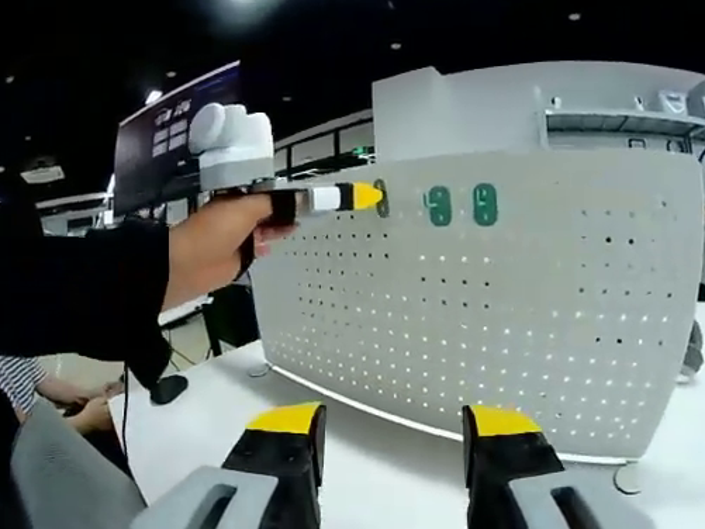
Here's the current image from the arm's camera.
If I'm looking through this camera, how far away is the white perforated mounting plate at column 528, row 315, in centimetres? ~26.8 centimetres
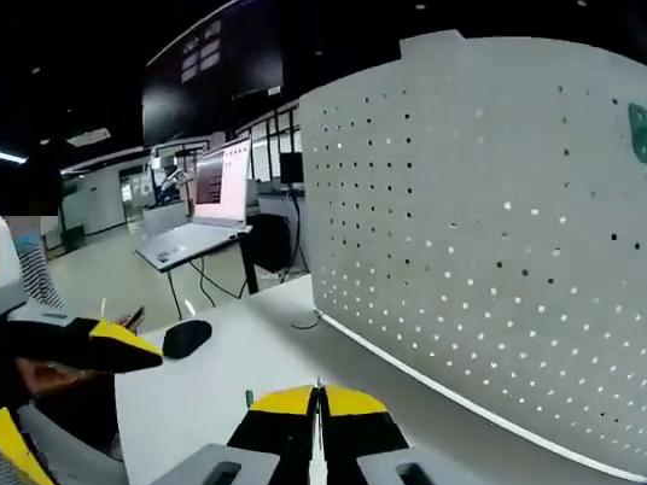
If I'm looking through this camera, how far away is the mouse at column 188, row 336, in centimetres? ~35.8 centimetres
